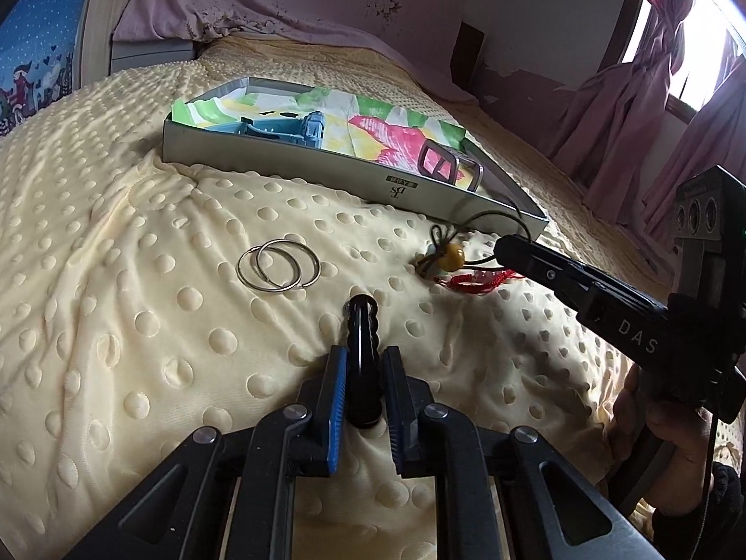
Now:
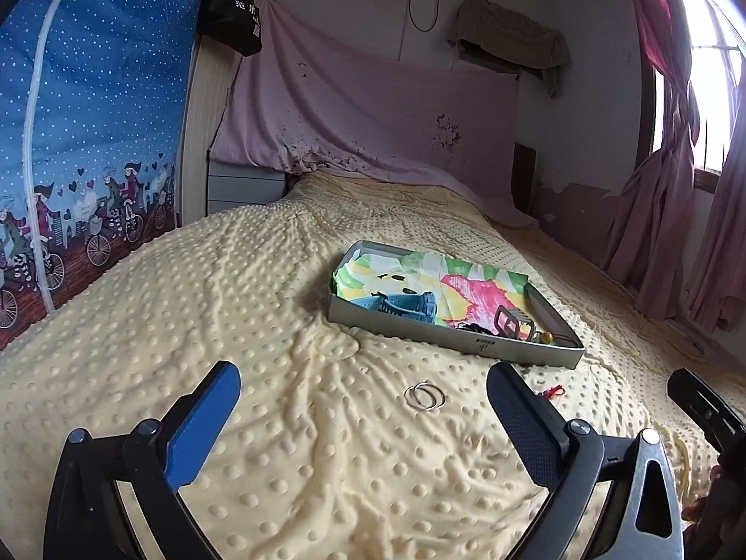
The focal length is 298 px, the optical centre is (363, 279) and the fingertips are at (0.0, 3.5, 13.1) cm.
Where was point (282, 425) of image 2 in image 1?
[39, 334]
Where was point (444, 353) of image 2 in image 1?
[333, 195]
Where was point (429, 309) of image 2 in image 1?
[310, 130]
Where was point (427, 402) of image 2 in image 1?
[283, 276]
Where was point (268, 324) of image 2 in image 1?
[81, 179]
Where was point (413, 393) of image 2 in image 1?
[257, 257]
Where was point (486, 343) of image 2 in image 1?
[403, 184]
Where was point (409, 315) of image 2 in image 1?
[278, 138]
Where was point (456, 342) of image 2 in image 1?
[355, 180]
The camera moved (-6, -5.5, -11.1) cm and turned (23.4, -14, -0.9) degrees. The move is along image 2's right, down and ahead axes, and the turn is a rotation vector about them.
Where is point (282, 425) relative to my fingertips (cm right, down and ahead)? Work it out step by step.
Match in image 1: (39, 334)
Lens distortion: too large to triangulate
Estimated depth: about 19.1 cm
Right of the camera: about -5.9 cm
Down from the camera: about 10.6 cm
Offset = (right, down, depth) - fingertips = (-5.9, 10.6, 19.1) - (0.0, 3.5, 13.1) = (-5.9, 7.1, 6.0) cm
Would the fingertips close on that exact spot? no
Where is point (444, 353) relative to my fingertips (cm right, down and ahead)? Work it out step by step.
Match in image 1: (333, 195)
Lens distortion: too large to triangulate
Estimated depth: about 30.9 cm
Right of the camera: about 8.8 cm
Down from the camera: about 8.0 cm
Offset = (right, down, depth) - fingertips = (8.8, 8.0, 30.9) - (0.0, 3.5, 13.1) = (8.8, 4.5, 17.8) cm
Would the fingertips close on that exact spot? no
